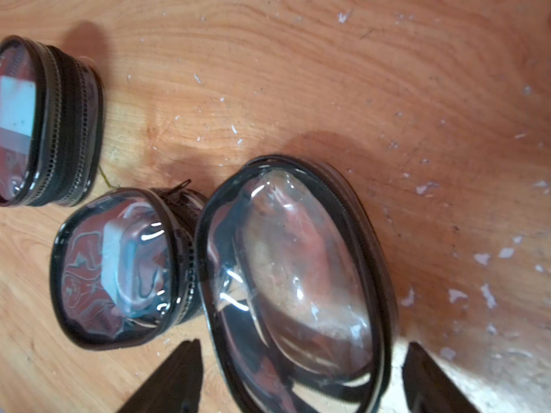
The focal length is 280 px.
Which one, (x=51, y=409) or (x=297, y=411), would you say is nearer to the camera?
(x=297, y=411)

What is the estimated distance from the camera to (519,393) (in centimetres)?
9.3

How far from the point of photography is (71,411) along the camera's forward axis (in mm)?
239

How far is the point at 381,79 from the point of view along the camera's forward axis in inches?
4.41

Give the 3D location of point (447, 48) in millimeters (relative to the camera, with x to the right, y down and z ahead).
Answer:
(67, -57, 100)

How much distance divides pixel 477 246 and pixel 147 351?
0.199 meters

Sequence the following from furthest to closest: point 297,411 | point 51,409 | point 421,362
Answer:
point 51,409 → point 297,411 → point 421,362

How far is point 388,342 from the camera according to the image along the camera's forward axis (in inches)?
3.76

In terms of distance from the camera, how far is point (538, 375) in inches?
3.53

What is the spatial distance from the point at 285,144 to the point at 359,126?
0.037 m

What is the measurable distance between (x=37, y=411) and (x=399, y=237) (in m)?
0.336

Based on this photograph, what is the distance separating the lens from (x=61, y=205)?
217 mm

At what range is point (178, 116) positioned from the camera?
16.9cm

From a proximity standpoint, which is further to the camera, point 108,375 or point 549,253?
point 108,375

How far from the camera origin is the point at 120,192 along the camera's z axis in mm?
148

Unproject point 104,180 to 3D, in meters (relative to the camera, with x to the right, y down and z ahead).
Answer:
(-0.118, -0.017, 0.206)

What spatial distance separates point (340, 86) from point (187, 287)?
112mm

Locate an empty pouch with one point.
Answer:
[297, 262]
